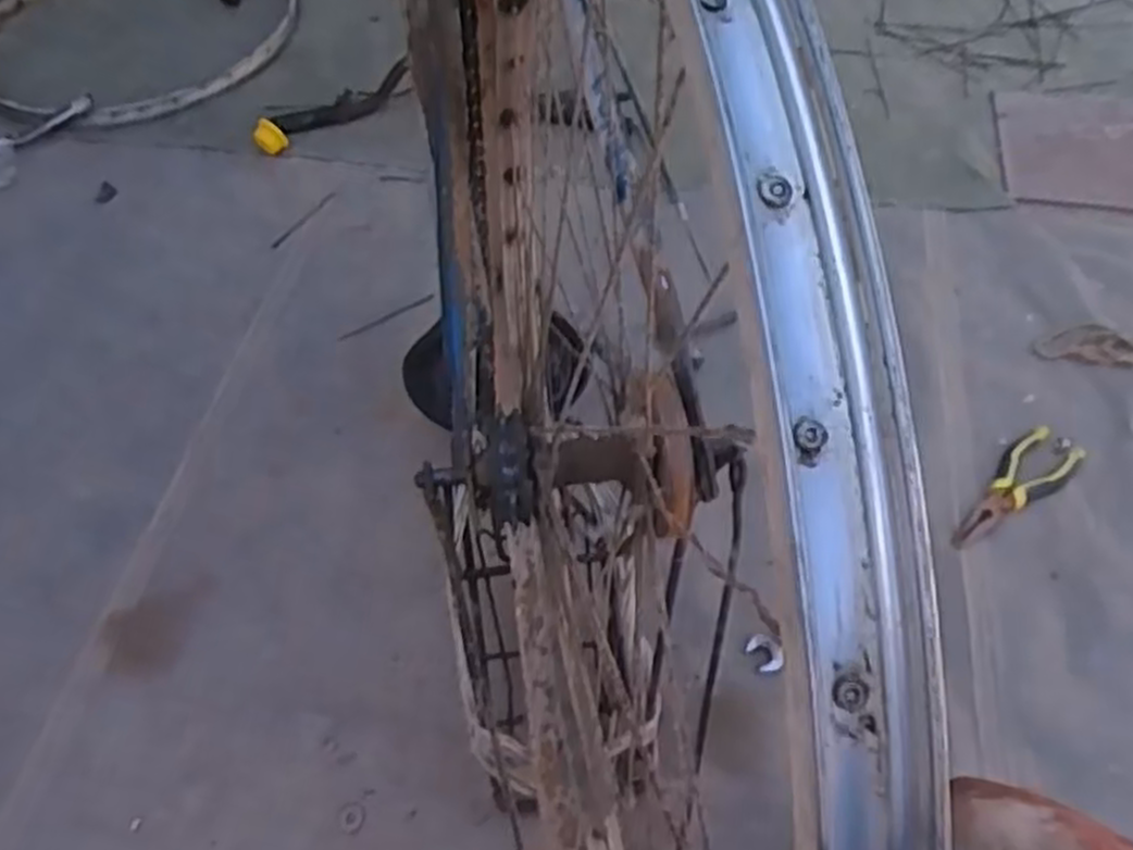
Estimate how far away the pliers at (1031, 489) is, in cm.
88.3
